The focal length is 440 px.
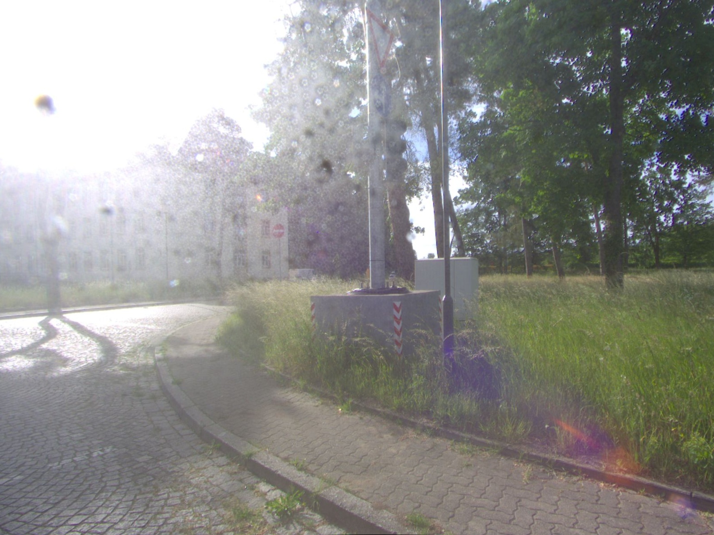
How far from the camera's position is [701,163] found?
46.3 ft

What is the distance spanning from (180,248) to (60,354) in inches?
1392

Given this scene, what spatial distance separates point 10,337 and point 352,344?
1069 centimetres

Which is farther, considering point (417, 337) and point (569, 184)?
point (569, 184)

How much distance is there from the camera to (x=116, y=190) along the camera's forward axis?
1859 inches

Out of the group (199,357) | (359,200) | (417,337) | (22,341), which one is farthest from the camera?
(359,200)

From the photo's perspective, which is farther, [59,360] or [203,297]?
[203,297]

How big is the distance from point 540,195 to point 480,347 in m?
13.0

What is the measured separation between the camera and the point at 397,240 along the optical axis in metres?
12.7

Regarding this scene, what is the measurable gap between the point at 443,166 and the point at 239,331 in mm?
6347

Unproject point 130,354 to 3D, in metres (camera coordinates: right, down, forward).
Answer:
(-4.70, 1.75, 9.31)

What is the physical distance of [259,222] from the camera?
172ft

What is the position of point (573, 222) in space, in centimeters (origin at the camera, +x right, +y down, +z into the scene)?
(901, -181, 1784)

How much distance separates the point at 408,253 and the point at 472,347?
712 cm

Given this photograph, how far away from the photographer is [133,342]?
10.8 meters

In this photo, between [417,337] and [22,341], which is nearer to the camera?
[417,337]

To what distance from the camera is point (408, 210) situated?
12832 mm

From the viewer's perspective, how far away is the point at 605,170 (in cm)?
1461

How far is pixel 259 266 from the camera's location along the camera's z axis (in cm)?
5219

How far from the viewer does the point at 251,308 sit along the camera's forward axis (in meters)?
9.54

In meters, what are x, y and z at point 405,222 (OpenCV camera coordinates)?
(1.44, -1.26, 12.76)

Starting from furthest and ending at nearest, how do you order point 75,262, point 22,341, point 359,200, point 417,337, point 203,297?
point 75,262 > point 203,297 > point 359,200 > point 22,341 > point 417,337

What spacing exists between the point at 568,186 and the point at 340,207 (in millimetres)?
9615
